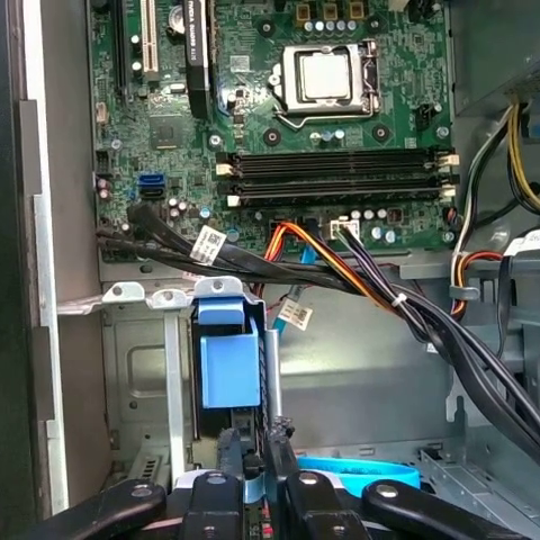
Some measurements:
Estimate the CPU socket at pixel (329, 81)'s real width, not how big it looks in the image. Round it. Tell me briefly.
=> Around 5 cm, I'd say.
What is the maximum extent of the CPU socket at pixel (329, 81)? Round it. Answer in a sentence.
=> It measures roughly 7 cm.
